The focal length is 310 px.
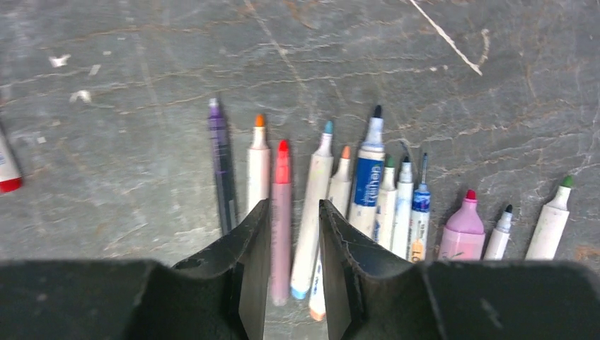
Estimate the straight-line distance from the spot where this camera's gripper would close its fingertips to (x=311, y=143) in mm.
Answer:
52

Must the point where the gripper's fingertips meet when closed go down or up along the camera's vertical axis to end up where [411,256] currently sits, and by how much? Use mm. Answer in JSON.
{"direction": "down", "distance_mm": 36}

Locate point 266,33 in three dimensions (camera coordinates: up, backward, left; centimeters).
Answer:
(8.1, -17.9, 1.9)

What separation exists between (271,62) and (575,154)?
0.628ft

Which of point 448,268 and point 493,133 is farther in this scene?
point 493,133

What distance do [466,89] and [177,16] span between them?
176 millimetres

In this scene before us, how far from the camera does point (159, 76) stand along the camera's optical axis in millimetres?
186

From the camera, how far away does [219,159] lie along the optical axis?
187 mm

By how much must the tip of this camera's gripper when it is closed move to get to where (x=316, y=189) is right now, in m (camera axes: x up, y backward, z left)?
(0.005, -0.038, -0.013)

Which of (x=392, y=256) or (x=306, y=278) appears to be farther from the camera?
(x=306, y=278)

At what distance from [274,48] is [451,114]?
113 millimetres

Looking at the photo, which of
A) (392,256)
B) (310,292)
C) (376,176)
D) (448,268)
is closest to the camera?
(448,268)

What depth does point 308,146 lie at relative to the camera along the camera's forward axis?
0.620ft

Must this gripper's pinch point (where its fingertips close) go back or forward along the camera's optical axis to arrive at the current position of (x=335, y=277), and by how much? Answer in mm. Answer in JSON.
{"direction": "back", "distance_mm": 68}

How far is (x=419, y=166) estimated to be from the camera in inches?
7.40

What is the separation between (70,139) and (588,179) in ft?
1.064

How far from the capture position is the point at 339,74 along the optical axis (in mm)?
181

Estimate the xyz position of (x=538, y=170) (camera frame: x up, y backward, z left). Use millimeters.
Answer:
(0, -185, -147)

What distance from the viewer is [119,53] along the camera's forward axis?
0.185 m

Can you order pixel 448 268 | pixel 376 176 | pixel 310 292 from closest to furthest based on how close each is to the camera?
pixel 448 268, pixel 376 176, pixel 310 292

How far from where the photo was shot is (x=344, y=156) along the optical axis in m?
0.187

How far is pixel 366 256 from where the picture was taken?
80mm

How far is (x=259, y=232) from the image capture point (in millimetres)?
101

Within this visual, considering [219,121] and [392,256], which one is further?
[219,121]

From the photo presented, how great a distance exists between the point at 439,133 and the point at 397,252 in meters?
0.077

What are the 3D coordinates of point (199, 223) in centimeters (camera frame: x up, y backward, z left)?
(-3.4, -20.0, 6.5)
